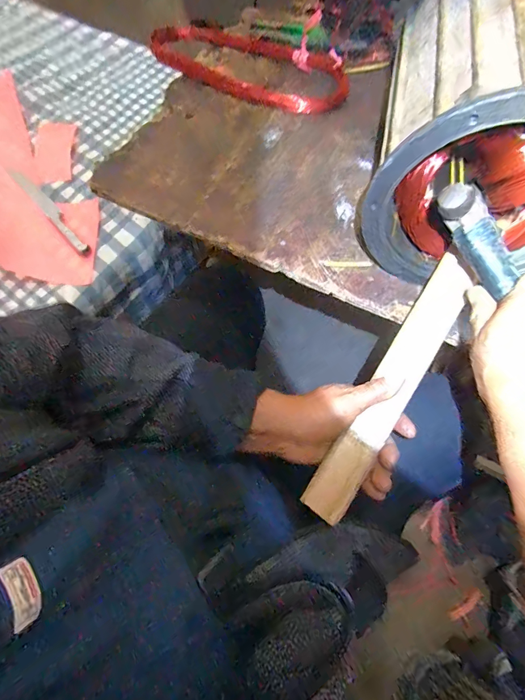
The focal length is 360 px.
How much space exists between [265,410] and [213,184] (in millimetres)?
322

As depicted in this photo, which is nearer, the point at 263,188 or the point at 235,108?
the point at 263,188

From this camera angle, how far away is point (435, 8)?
14.98 inches

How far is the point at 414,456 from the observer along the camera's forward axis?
44.6cm

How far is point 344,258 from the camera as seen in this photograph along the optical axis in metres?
0.45

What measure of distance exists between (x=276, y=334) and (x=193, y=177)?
606 millimetres

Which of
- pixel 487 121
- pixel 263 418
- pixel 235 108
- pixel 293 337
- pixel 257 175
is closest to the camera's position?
pixel 487 121

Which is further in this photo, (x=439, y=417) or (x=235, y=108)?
(x=235, y=108)

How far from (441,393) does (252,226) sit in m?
0.33

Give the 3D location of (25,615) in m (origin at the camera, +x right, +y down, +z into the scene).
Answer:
(-0.094, 0.105, 0.141)

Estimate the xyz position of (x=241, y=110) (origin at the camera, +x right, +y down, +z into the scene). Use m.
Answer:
(-0.033, -0.366, 0.546)

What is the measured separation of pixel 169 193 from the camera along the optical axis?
18.75 inches

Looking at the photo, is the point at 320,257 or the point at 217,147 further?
the point at 217,147

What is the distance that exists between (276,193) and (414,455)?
38.4 cm

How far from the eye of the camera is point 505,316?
0.27m

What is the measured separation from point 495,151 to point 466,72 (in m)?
0.07

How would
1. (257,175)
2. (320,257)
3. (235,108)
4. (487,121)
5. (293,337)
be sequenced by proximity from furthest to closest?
(293,337)
(235,108)
(257,175)
(320,257)
(487,121)

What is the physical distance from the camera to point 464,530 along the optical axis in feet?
1.23

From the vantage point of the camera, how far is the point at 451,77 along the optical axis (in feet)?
0.99

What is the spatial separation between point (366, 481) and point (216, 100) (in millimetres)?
582

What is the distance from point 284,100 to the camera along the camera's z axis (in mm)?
557

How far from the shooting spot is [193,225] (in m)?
0.47

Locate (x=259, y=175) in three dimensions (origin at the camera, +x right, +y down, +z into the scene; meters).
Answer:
(-0.003, -0.240, 0.489)
